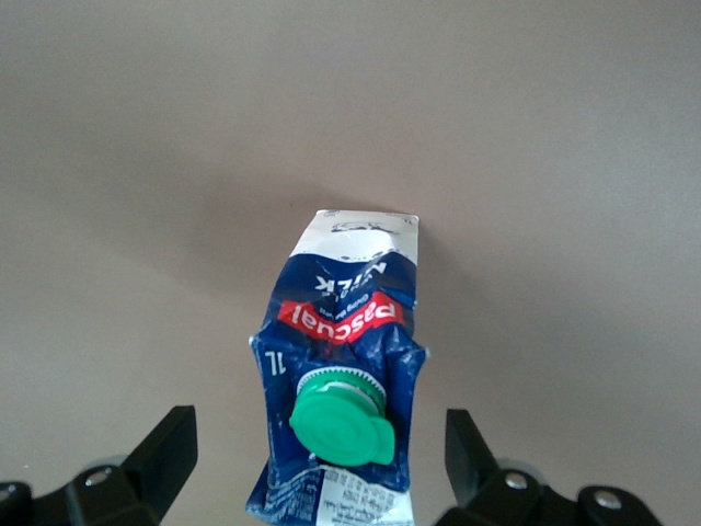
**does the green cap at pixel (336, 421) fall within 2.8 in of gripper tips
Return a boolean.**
True

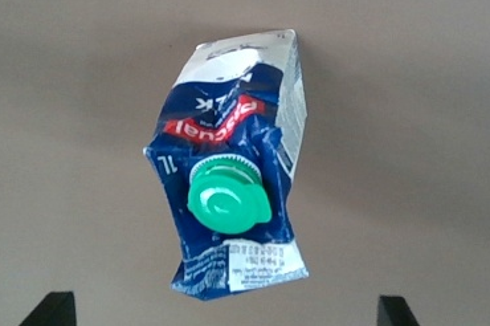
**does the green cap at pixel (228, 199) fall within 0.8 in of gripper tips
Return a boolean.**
False

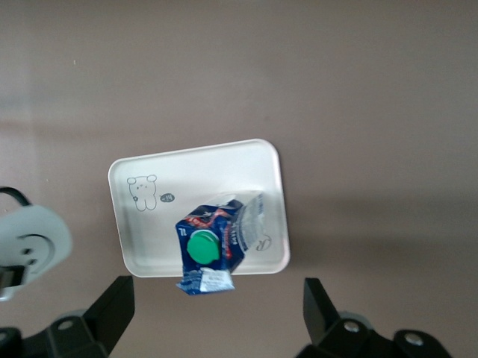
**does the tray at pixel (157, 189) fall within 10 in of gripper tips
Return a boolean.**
False

